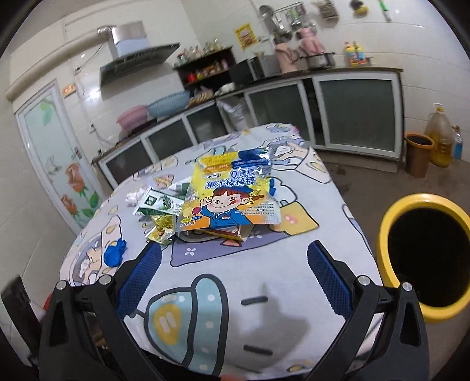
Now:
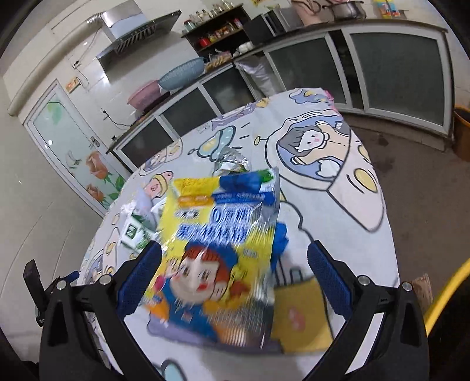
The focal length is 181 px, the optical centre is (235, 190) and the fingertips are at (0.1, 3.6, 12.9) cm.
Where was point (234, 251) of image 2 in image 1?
[248, 187]
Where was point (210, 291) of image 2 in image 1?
[239, 202]
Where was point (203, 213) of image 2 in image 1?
[224, 174]
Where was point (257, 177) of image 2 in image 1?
[261, 150]
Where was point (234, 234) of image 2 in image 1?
[247, 180]
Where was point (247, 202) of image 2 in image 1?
[253, 165]
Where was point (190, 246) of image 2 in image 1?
[217, 190]
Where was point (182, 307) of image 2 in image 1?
[221, 213]
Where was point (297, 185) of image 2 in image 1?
[276, 169]
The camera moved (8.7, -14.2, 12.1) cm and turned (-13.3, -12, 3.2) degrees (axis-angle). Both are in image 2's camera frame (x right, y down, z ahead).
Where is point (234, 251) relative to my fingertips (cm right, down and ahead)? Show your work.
Same point in image 1: (248, 187)
Lens distortion: small
With the camera's turn undone = (248, 187) rotated by (13.3, 12, -3.2) degrees = (287, 141)
Parallax in y = 141 − 251 = -110 px
Pixels from centre = 141 − 190 = -49 px
Depth = (focal length × move down − pixels from centre × move ahead) / parallax = (181 × (-14.2) − (-49) × 12.1) / (-110) = (-2570.2 − (-592.9)) / (-110) = -1977.3 / (-110) = 18.0 cm
Right of the camera ≈ -0.1 cm
Down from the camera ≈ 6.3 cm
From the fingertips = (right, down, depth) − fingertips = (-0.1, 6.3, 18.0) − (0.1, 3.6, 12.9) = (-0.2, 2.7, 5.1) cm
Between the fingers? no
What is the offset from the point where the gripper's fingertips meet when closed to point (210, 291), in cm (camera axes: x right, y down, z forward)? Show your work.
Same point in image 1: (239, 202)
Lens distortion: too large to triangulate
Depth ≈ 14.9 cm
Right of the camera ≈ -2.3 cm
Down from the camera ≈ 9.4 cm
From the fingertips = (right, down, depth) − fingertips = (-2.3, 9.4, 14.9) − (0.1, 3.6, 12.9) = (-2.4, 5.8, 2.0) cm
Between the fingers? no
